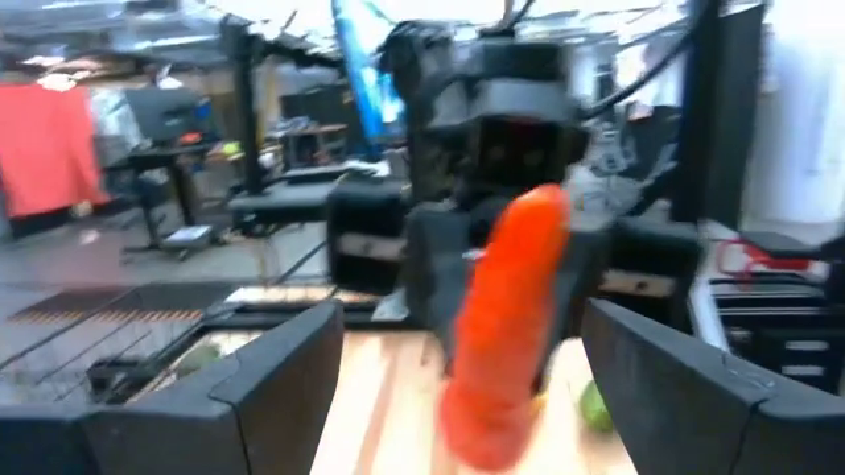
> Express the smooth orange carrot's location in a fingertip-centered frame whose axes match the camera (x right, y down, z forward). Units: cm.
(1.2, 4.2, 4.3)
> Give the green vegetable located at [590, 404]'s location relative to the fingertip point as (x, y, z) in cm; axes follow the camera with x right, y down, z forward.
(15.4, 14.4, 31.6)
